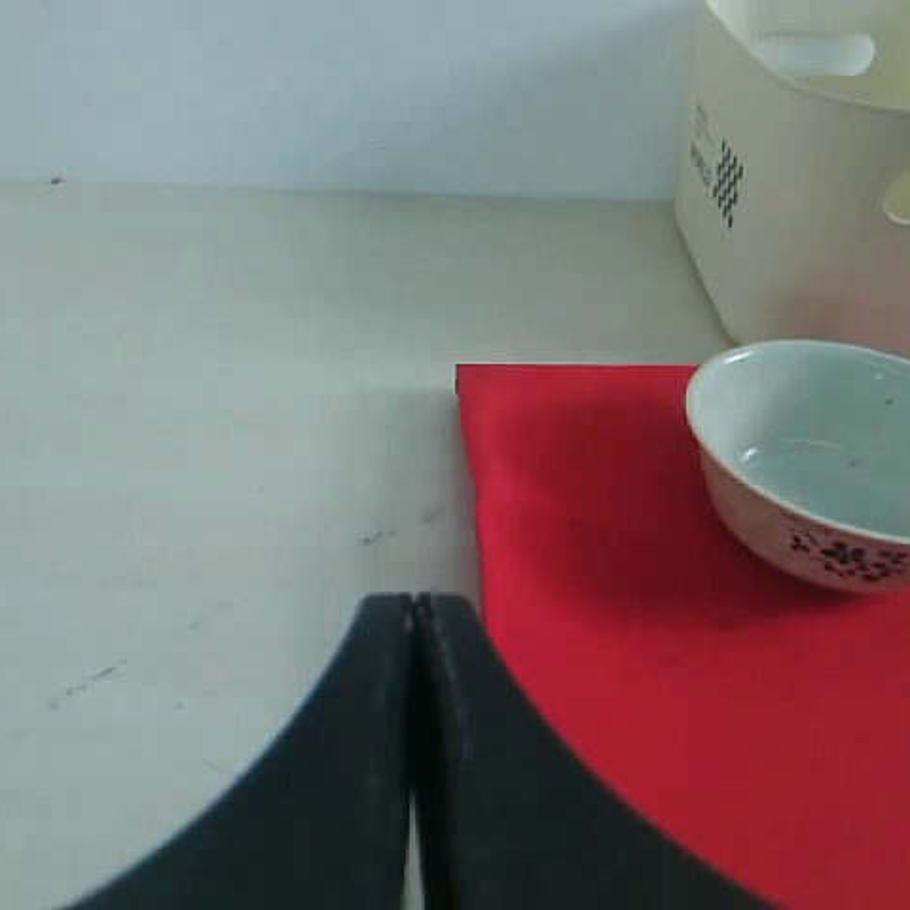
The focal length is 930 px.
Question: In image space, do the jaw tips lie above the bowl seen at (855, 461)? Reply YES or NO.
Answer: NO.

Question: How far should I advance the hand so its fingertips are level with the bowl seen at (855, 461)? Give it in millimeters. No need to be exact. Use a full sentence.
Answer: In the gripper's forward direction, the gap from the tips to the bowl measures 264 millimeters.

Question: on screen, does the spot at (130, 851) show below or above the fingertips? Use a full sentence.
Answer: The spot at (130, 851) appears below the fingertips in the image.

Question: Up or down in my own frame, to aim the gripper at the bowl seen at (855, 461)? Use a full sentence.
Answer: In gripper coordinates, pointing straight at the bowl seen at (855, 461) requires the gripper to move down.

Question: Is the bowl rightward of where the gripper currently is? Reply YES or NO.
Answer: YES.

